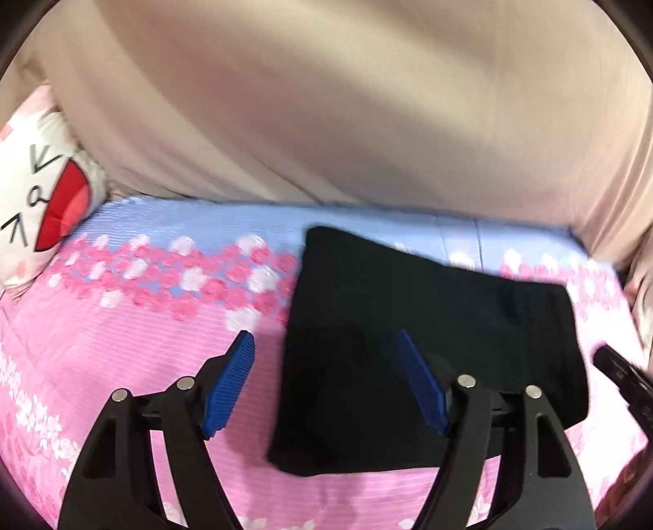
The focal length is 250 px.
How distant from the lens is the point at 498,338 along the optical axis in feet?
0.541

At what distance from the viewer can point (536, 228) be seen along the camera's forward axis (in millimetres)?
338

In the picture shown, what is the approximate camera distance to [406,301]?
0.191 m

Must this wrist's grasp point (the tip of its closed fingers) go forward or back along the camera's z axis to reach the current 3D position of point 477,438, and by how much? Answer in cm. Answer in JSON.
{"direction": "back", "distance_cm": 8.6}

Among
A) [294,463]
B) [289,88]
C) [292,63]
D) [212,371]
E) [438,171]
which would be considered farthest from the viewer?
[438,171]

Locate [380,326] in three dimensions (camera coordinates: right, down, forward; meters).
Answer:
(0.039, 0.045, 0.176)

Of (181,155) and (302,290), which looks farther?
(181,155)

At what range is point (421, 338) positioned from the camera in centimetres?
16.8

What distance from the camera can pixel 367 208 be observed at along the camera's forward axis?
35.9 centimetres

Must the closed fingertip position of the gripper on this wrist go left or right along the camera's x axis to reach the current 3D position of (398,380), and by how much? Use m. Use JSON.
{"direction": "right", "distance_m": 0.049}

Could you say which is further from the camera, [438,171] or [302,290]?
[438,171]

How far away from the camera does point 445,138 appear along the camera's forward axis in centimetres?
19.7

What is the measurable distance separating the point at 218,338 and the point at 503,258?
37.7cm

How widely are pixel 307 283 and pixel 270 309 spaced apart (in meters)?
0.060

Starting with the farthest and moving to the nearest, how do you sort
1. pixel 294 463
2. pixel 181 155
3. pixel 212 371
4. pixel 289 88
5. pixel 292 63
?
pixel 181 155 > pixel 289 88 > pixel 292 63 > pixel 294 463 > pixel 212 371

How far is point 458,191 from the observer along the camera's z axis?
0.266 metres

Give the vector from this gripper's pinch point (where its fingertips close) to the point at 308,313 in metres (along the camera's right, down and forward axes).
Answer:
(-0.013, 0.002, 0.062)

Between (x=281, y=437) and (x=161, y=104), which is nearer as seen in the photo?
(x=281, y=437)

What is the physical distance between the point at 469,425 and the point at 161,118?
38.4 cm

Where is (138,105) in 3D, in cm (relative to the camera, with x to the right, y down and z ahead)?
(-24.2, -20.7, 20.6)

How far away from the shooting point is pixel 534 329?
0.165 meters

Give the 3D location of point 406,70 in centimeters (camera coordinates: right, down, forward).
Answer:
(6.4, -15.5, 14.8)

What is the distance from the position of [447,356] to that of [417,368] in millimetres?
90

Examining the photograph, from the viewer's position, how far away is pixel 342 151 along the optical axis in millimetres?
246

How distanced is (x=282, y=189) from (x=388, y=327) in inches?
9.61

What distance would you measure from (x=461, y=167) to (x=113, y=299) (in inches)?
17.48

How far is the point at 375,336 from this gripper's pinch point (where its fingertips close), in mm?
57
